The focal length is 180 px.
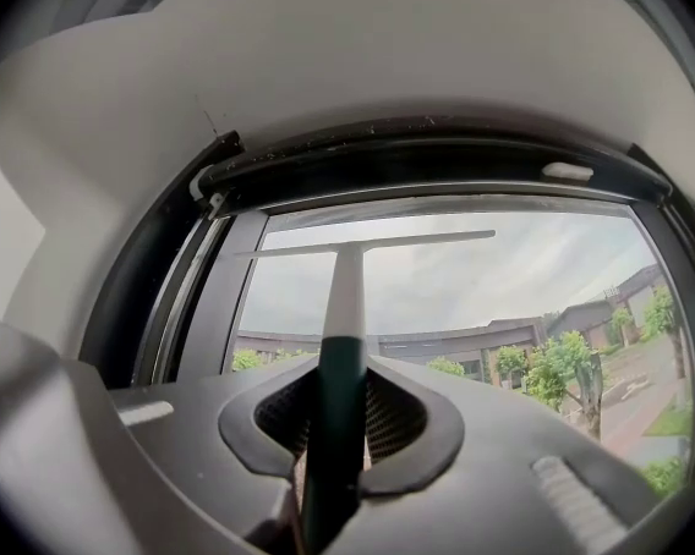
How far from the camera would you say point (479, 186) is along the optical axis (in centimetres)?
19.3

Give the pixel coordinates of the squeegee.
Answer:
[344,317]

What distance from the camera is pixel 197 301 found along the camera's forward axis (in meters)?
0.141

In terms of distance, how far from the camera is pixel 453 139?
0.115m

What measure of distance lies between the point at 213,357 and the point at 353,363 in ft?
0.512

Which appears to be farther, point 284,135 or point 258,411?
point 284,135

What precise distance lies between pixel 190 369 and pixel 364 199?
26.5cm

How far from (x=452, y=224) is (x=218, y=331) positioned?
29.4 cm

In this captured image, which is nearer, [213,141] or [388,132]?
[388,132]

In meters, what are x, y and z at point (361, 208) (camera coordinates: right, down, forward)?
(0.019, -0.091, 0.233)

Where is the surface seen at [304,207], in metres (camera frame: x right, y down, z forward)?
(-0.061, -0.098, 0.243)

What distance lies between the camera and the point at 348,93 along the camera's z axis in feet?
0.589

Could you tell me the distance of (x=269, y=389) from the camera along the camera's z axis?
64 mm

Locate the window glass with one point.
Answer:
(488,284)

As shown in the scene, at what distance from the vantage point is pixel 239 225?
0.647ft

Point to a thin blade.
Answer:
(367, 245)

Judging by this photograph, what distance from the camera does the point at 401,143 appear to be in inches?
4.86

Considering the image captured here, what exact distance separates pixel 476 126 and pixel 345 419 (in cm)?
22.5

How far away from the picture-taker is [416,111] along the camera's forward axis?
7.66 inches
